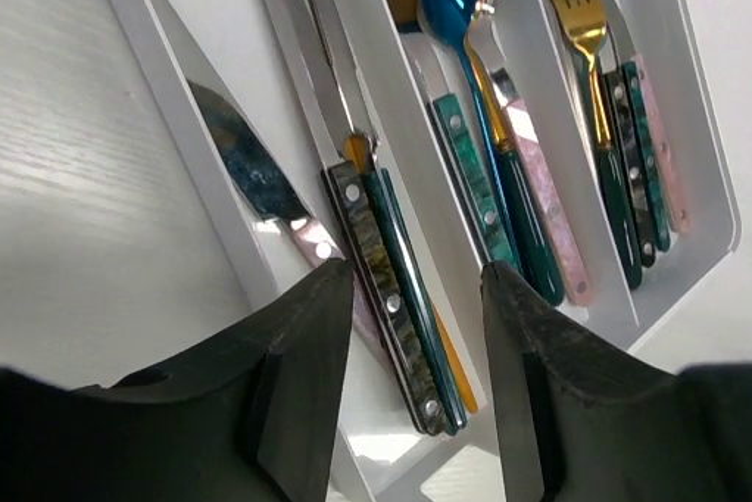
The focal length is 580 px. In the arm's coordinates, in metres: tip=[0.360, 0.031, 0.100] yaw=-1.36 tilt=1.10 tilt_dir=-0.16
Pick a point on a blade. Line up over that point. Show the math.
Blade: pixel (309, 68)
Where the gripper would land: (299, 265)
Offset right in the image ≈ 0.000 m
Offset up in the image ≈ 0.074 m
Image right, in the arm's axes = (cos(yaw), sin(yaw)) = (cos(-1.36), sin(-1.36)) = (0.209, -0.978)
Image up, in the arm's axes = (-sin(yaw), cos(yaw)) = (0.978, 0.209)
Move = offset right × image right + offset up × image up = 0.000 × (0.209, -0.978) + 0.074 × (0.978, 0.209) = (0.072, 0.015) m
New position = tip + move = (0.360, 0.031) + (0.072, 0.015) = (0.432, 0.046) m
Length of the move = √(0.072² + 0.015²) = 0.074 m
Lined up to begin with (within 0.02 m)? 0.074 ≥ 0.02, so no
